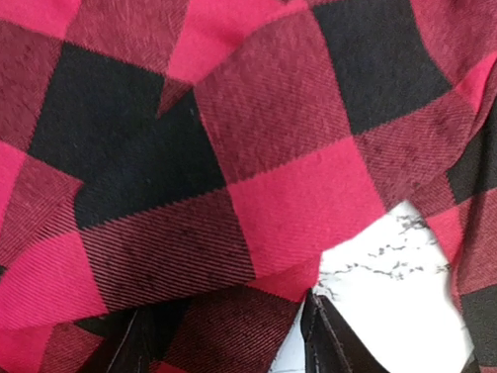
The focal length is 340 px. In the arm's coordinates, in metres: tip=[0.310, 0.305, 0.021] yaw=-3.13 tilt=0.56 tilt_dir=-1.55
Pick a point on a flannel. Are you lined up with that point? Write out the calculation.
Flannel: at (166, 106)
Spot straight below the gripper: (219, 321)
Gap right in the image ≈ -0.015 m
Gap up in the image ≈ 0.065 m
Image right, in the arm's axes = (cos(yaw), sin(yaw)) = (cos(-3.13), sin(-3.13)) = (-1.000, -0.012)
Image up, in the arm's axes = (-sin(yaw), cos(yaw)) = (0.012, -1.000)
Move = gap right × image right + gap up × image up = -0.015 × (-1.000, -0.012) + 0.065 × (0.012, -1.000) = (0.016, -0.065) m
Goal = tip + move = (0.310, 0.305) + (0.016, -0.065) = (0.326, 0.240) m
Length of the move = √(0.016² + (-0.065)²) = 0.067 m
Lined up (within 0.02 m)? 0.067 ≥ 0.02, so no
